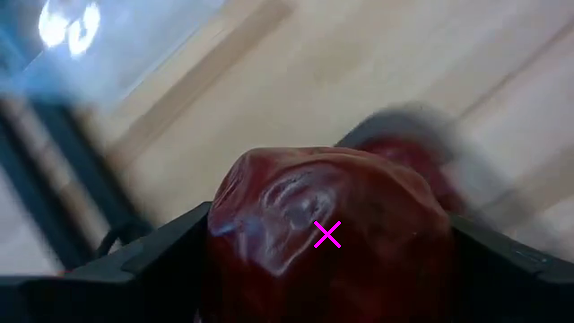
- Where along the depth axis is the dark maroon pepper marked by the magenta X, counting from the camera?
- 6.7 centimetres
